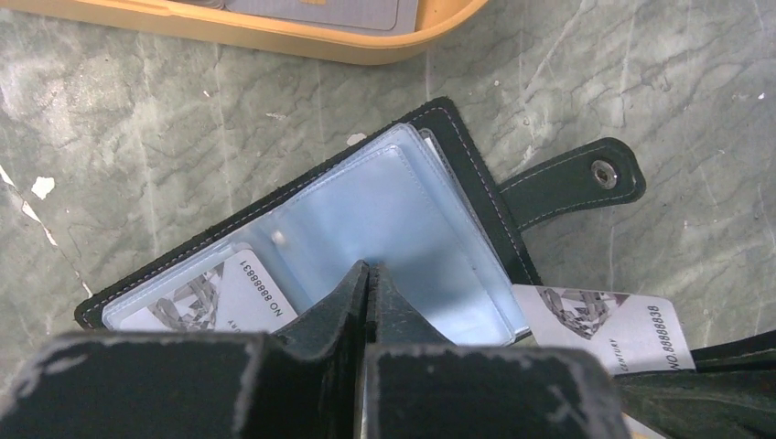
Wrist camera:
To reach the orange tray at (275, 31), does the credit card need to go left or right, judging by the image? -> Left.
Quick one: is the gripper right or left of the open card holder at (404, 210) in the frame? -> Left.
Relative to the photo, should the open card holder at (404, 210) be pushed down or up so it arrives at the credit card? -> Down.
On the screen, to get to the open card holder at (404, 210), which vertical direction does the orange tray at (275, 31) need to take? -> Down.
